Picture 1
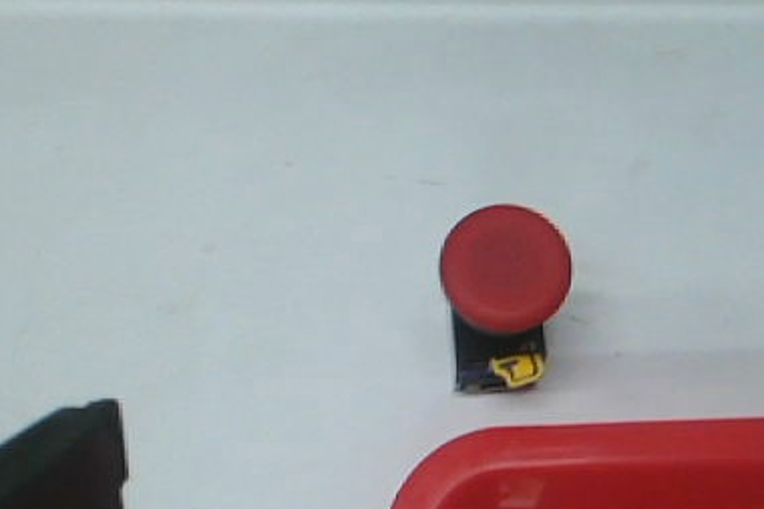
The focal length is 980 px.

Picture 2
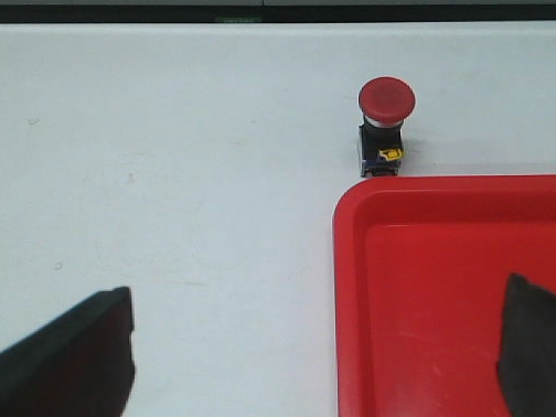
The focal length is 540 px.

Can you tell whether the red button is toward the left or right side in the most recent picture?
Right.
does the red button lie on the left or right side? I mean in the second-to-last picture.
Right.
